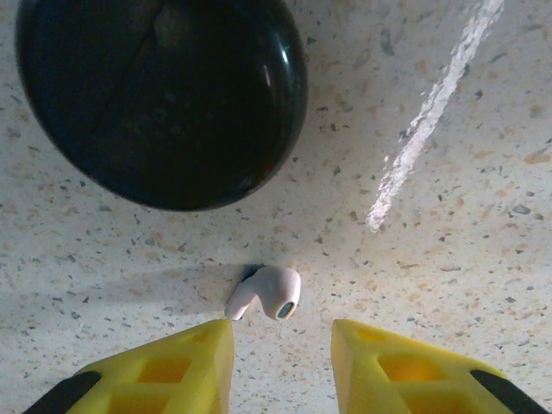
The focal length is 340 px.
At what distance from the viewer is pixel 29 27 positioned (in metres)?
0.049

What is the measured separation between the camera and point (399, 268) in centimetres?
10.7

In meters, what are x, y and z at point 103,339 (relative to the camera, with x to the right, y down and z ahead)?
(-0.070, 0.052, 0.134)

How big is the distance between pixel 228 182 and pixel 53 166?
0.169ft

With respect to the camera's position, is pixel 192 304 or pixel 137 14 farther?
pixel 192 304

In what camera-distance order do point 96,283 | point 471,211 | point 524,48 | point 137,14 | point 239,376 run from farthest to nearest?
point 239,376
point 96,283
point 471,211
point 524,48
point 137,14

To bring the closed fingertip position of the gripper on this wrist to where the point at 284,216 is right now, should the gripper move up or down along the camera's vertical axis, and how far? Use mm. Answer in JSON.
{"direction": "up", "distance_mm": 33}

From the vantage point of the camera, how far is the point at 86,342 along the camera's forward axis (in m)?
0.135

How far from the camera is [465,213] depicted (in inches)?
3.65

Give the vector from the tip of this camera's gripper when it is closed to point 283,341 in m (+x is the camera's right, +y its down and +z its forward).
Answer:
(0.001, 0.017, 0.040)

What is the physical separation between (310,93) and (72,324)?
0.123 m

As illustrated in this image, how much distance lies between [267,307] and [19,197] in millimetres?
75

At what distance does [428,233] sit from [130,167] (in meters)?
0.080

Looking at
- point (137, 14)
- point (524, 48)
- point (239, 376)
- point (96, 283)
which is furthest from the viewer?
point (239, 376)

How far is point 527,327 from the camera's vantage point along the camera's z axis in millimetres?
126

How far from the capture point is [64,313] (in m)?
0.124

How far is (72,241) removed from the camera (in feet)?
0.331

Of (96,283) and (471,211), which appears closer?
(471,211)

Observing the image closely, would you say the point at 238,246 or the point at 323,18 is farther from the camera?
the point at 238,246

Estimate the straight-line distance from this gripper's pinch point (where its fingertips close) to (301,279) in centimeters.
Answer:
2.2

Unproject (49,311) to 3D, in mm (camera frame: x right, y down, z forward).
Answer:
(-84, 37, 123)

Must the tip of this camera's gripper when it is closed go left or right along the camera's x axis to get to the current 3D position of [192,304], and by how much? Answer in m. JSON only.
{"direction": "left", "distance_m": 0.031}

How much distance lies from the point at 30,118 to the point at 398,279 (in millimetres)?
111

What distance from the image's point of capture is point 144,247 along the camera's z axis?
0.102m

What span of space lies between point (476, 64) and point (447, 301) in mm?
80

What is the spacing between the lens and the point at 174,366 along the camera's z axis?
0.071 m

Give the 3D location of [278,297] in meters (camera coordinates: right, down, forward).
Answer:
(0.000, 0.025, 0.097)
